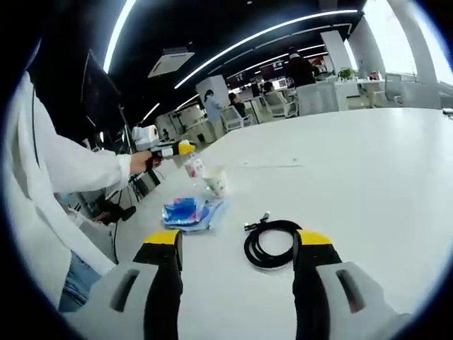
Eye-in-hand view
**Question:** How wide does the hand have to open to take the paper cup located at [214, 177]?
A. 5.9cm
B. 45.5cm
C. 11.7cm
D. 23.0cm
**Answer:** A. 5.9cm

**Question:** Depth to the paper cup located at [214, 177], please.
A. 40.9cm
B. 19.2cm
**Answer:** A. 40.9cm

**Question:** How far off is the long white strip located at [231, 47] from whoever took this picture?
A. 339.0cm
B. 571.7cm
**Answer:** A. 339.0cm

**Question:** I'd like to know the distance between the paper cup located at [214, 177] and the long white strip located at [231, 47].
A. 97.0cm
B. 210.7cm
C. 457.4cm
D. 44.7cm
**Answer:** C. 457.4cm

